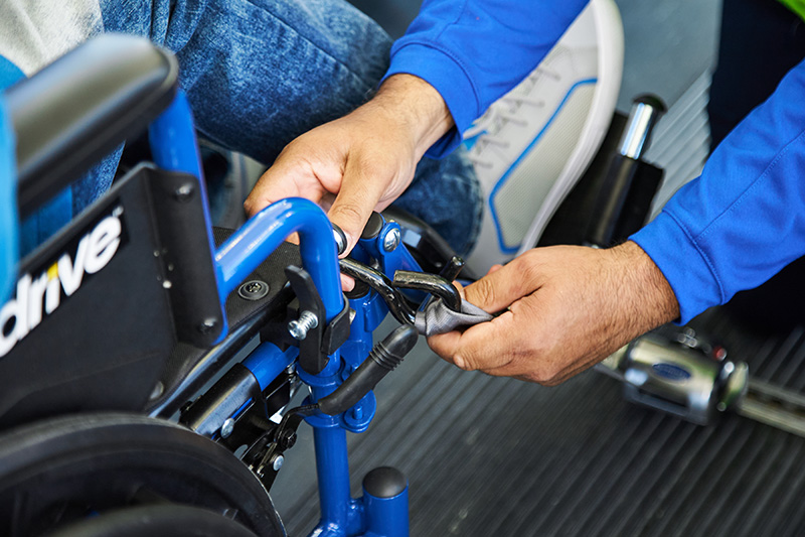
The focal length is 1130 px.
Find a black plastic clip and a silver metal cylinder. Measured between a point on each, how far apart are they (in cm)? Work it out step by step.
Black plastic clip: pixel (316, 311), depth ~ 70.5 cm
Silver metal cylinder: pixel (640, 126), depth ~ 105.7 cm
Difference in the image plane ~ 32.0 cm
Depth difference = 105.7 - 70.5 = 35.2 cm
Distance = sqrt(difference in the image plane**2 + depth difference**2) = sqrt(32.0**2 + 35.2**2) = 47.6 cm
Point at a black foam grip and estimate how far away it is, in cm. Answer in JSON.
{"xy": [370, 371], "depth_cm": 73.7}
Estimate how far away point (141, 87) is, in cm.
50.7
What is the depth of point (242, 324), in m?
0.719
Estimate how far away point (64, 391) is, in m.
0.567
